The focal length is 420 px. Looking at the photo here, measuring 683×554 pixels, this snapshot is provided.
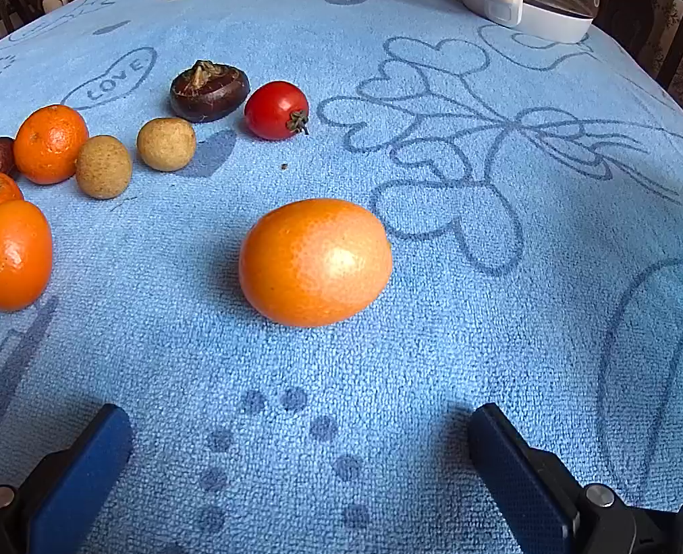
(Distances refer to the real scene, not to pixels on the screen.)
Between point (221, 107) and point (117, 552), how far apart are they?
191 mm

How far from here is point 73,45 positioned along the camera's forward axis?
0.27 metres

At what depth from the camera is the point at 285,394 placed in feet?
0.37

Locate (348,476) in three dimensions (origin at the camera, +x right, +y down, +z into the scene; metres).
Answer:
(0.003, 0.052, 0.099)

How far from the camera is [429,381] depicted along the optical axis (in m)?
0.12

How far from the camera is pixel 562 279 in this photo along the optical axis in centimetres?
14.2

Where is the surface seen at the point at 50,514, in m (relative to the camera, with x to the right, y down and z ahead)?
(-0.053, 0.044, 0.053)

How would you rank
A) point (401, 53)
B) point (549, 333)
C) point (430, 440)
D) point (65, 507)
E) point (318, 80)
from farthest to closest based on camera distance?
point (401, 53), point (318, 80), point (549, 333), point (430, 440), point (65, 507)

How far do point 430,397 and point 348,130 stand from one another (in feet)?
0.42

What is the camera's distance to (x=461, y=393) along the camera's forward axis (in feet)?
0.38

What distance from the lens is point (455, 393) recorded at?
0.379ft

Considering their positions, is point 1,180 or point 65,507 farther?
point 1,180

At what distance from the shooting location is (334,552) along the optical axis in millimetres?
85

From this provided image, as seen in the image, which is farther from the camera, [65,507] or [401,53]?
[401,53]

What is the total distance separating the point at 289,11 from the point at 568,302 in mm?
306

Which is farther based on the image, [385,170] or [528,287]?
[385,170]

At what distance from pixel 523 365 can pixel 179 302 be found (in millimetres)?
113

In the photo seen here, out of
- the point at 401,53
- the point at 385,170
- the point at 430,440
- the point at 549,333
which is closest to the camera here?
the point at 430,440

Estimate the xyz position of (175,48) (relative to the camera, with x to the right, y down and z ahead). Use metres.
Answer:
(-0.114, -0.166, 0.248)

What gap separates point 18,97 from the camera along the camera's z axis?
22.0 cm

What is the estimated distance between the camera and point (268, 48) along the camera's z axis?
0.805 ft

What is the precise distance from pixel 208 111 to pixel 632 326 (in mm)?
210

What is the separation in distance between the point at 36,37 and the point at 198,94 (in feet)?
1.07
